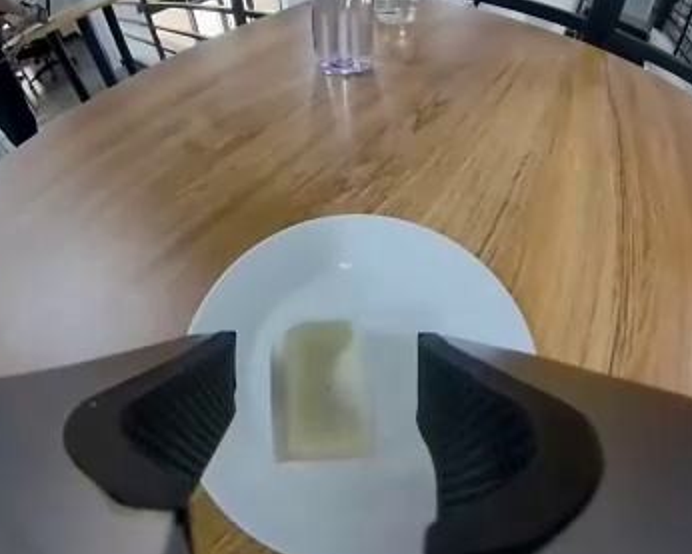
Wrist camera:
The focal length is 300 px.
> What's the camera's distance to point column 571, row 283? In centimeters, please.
14.7
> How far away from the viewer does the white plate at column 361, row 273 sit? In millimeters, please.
147
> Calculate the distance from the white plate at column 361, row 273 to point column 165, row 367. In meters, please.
0.097
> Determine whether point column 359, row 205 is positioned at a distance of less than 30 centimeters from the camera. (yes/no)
yes
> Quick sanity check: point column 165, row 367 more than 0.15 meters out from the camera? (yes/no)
no
